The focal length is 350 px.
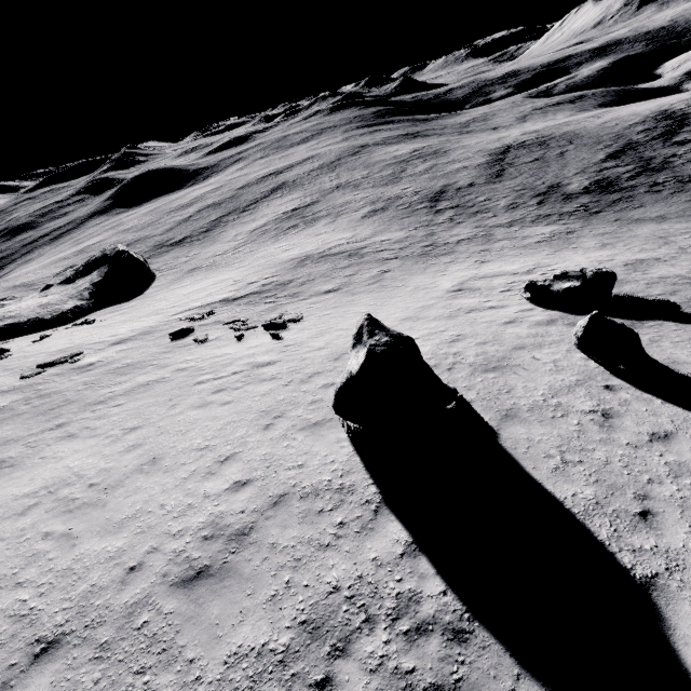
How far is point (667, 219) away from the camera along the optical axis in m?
26.1

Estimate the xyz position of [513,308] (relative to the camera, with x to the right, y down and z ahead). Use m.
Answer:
(7.62, -1.69, 15.68)

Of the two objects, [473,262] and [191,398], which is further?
[473,262]

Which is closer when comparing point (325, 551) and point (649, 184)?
point (325, 551)

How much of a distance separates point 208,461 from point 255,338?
343 inches

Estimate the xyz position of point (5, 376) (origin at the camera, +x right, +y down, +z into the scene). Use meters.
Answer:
(-17.18, 1.56, 17.48)

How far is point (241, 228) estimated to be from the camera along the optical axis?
186 ft

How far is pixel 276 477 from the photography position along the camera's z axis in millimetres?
7859

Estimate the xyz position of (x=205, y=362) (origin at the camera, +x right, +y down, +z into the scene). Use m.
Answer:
(-5.95, 0.71, 14.70)

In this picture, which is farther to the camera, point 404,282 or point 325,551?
point 404,282

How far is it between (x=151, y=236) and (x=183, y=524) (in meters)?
77.2

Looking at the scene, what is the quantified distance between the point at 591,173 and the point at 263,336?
39.3 meters

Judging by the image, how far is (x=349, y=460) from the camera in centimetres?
801

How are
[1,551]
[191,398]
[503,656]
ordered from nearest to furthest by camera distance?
[503,656]
[1,551]
[191,398]

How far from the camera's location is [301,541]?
645cm

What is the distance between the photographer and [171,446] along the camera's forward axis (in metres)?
9.53

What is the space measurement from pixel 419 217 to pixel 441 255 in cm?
1267

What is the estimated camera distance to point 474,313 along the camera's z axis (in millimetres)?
15641

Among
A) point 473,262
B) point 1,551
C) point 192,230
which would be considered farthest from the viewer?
point 192,230

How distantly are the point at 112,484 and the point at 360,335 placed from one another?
7190mm

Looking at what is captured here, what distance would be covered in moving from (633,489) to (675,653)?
2617mm

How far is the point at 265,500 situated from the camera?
7.37m

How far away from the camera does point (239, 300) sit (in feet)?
80.3
